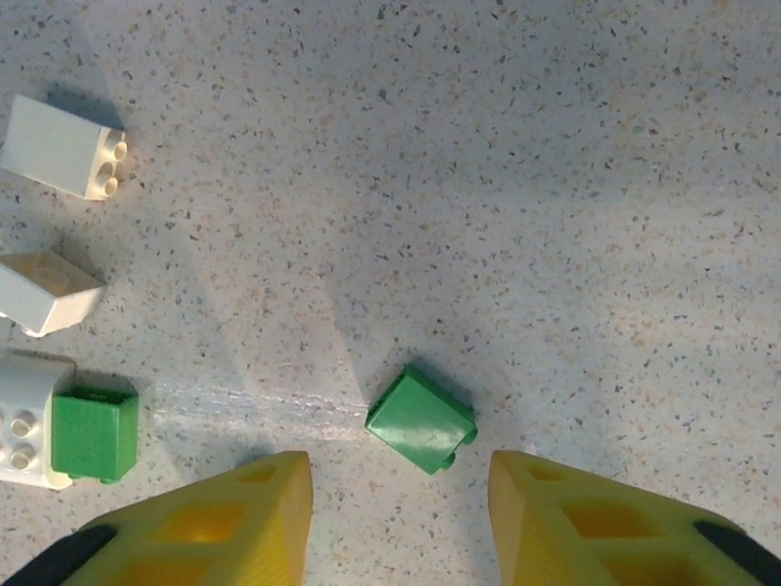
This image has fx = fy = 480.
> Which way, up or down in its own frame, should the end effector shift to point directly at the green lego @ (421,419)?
down
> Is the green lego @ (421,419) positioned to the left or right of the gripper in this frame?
right
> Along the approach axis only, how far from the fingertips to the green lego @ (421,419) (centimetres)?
about 9.5 centimetres
